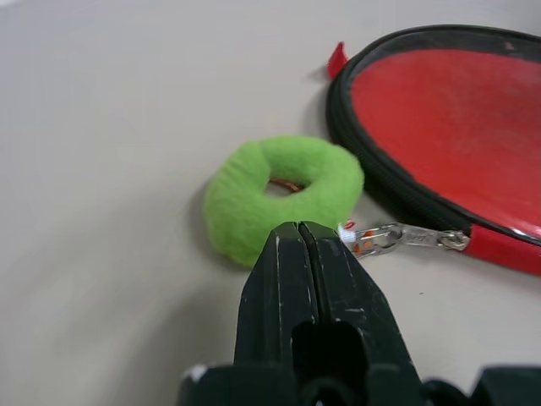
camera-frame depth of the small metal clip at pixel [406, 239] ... 141 mm
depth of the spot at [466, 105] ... 195 mm
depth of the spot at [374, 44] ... 218 mm
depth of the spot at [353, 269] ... 70 mm
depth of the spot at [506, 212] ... 142 mm
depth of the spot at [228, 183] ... 133 mm
